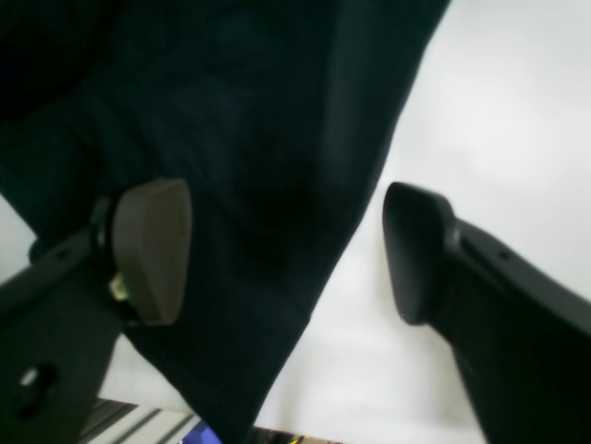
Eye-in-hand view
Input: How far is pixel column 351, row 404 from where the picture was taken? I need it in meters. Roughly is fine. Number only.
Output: 0.19
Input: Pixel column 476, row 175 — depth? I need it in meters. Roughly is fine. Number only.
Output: 0.16
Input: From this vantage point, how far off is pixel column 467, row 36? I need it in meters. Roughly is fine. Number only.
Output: 0.16
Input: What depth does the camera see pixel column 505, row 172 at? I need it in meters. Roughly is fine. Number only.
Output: 0.16
